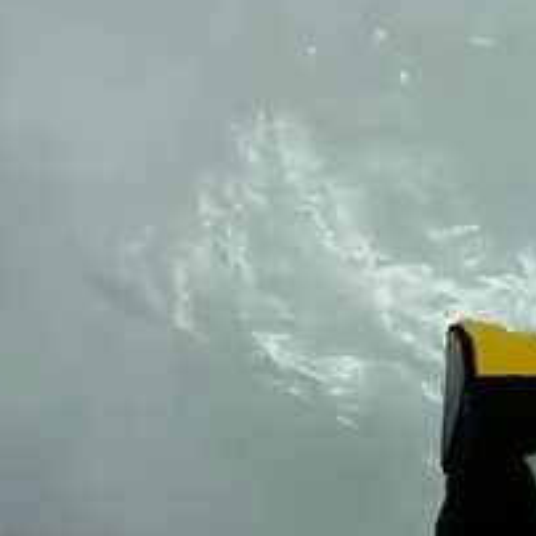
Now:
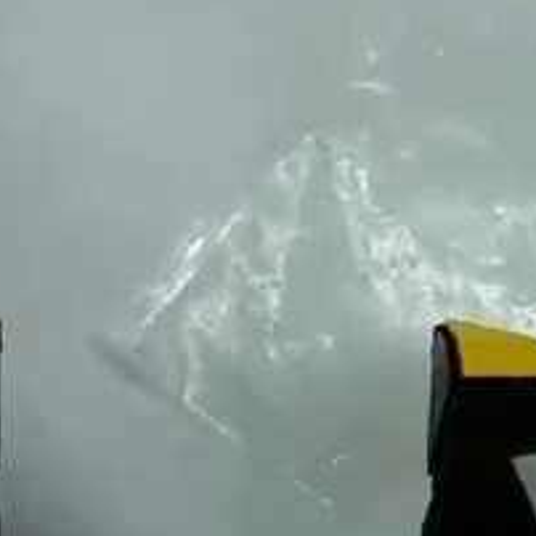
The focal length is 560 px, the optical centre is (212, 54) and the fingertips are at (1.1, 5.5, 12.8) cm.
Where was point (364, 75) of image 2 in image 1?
[325, 85]
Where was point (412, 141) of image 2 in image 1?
[373, 141]
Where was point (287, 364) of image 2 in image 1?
[273, 358]
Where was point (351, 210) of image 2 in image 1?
[321, 207]
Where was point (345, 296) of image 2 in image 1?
[317, 282]
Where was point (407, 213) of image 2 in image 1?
[372, 208]
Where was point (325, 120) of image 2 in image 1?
[291, 128]
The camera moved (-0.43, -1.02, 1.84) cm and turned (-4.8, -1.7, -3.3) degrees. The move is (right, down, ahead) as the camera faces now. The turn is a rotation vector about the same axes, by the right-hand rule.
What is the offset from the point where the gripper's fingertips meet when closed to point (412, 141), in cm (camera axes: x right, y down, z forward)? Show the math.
Same point in image 1: (373, 141)
Lens distortion: large, but it mostly cancels out here
With the camera's turn undone = (373, 141) rotated by (4.8, 1.7, 3.3) degrees = (385, 104)
Parallax in y = 104 - 141 = -37 px
Pixels from centre = 104 - 54 = 50 px
Depth = (focal length · move down - pixels from centre · move ahead) / parallax = (560 · (-1.02) - 50 · 1.84) / (-37) = (-571.2 - 92) / (-37) = -663.2 / (-37) = 17.9 cm
Right of the camera ≈ 6.7 cm
Down from the camera ≈ 3.0 cm
From the fingertips = (right, down, depth) - fingertips = (6.7, 3.0, 17.9) - (1.1, 5.5, 12.8) = (5.6, -2.5, 5.1) cm
Would closing now pinch that exact spot? no
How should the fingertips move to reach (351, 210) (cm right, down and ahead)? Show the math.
Same point in image 1: (321, 207)
Lens distortion: small
With the camera's turn undone = (321, 207) rotated by (4.8, 1.7, 3.3) degrees = (328, 165)
Parallax in y = 165 - 210 = -45 px
Pixels from centre = 165 - 54 = 111 px
Depth = (focal length · move down - pixels from centre · move ahead) / parallax = (560 · (-1.02) - 111 · 1.84) / (-45) = (-571.2 - 204.24) / (-45) = -775.44 / (-45) = 17.2 cm
Right of the camera ≈ 4.5 cm
Down from the camera ≈ 5.1 cm
From the fingertips = (right, down, depth) - fingertips = (4.5, 5.1, 17.2) - (1.1, 5.5, 12.8) = (3.4, -0.4, 4.4) cm
Would closing now pinch that exact spot? no
